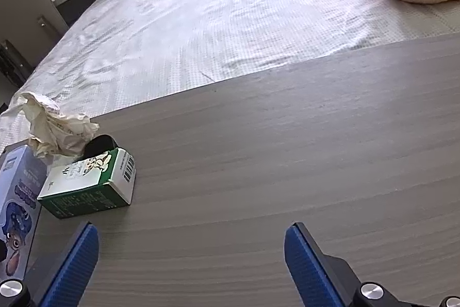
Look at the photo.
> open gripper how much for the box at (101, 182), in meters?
0.043m
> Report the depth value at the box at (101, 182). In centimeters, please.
22.2cm
